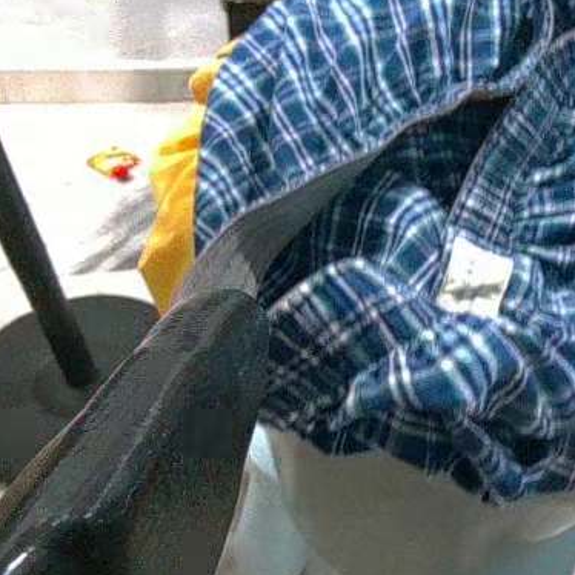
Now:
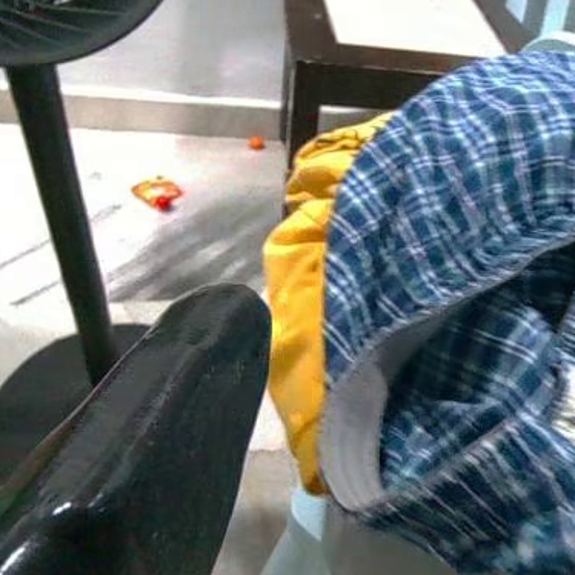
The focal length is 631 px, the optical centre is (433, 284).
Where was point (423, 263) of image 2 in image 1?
[300, 150]
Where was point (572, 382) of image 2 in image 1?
[456, 252]
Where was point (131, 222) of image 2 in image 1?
[88, 195]
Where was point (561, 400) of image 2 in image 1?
[445, 273]
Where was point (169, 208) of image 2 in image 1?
[127, 177]
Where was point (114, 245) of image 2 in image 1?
[73, 220]
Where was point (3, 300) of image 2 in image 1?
out of view
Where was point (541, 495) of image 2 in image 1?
[369, 341]
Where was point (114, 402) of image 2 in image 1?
on the gripper
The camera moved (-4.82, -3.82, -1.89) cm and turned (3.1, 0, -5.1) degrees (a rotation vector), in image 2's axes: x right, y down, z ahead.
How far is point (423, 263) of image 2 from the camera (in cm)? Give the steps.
In image 1: (300, 150)
Lens distortion: small
With the camera's turn undone = (300, 150) rotated by (-3.1, 0, 5.1) degrees = (312, 174)
Shift in x = 312 - 423 = -111 px
Pixels from centre = 312 - 433 = -121 px
Depth = (focal length × move right - pixels from centre × move ahead) / shift = (631 × (-4.82) - (-121) × (-1.89)) / (-111) = (-3041.42 - 228.69) / (-111) = -3270.11 / (-111) = 29.5 cm
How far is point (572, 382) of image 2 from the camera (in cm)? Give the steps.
In image 1: (456, 252)
Lens distortion: small
With the camera's turn undone = (456, 252) rotated by (-3.1, 0, 5.1) degrees = (457, 288)
Shift in x = 457 - 572 = -115 px
Pixels from centre = 457 - 433 = 24 px
Depth = (focal length × move right - pixels from centre × move ahead) / shift = (631 × (-4.82) - 24 × (-1.89)) / (-115) = (-3041.42 - (-45.36)) / (-115) = -2996.06 / (-115) = 26.1 cm
